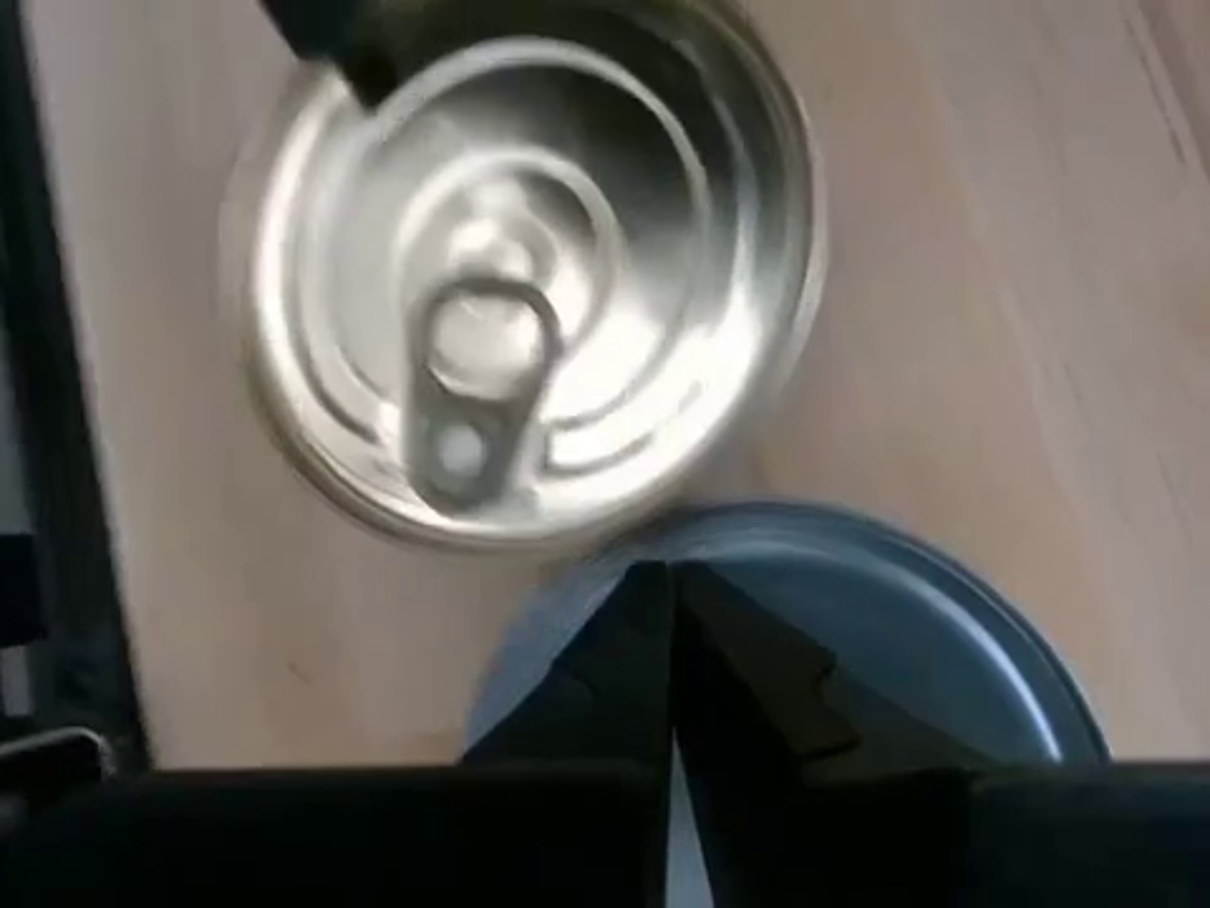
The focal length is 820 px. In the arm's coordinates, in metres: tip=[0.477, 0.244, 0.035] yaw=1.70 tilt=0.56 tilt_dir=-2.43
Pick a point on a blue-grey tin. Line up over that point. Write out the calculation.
Blue-grey tin: pixel (888, 619)
Where the gripper would land: (723, 585)
Error right in the image ≈ 0.027 m
Error up in the image ≈ -0.002 m
Image right, in the arm's axes = (cos(yaw), sin(yaw)) = (cos(1.70), sin(1.70)) = (-0.129, 0.992)
Image up, in the arm's axes = (-sin(yaw), cos(yaw)) = (-0.992, -0.129)
Move = error right × image right + error up × image up = 0.027 × (-0.129, 0.992) + (-0.002) × (-0.992, -0.129) = (-0.001, 0.027) m
New position = tip + move = (0.477, 0.244) + (-0.001, 0.027) = (0.476, 0.271) m
Length of the move = √((-0.001)² + 0.027²) = 0.027 m
Lined up before moving (within 0.02 m)? 0.027 ≥ 0.02, so no
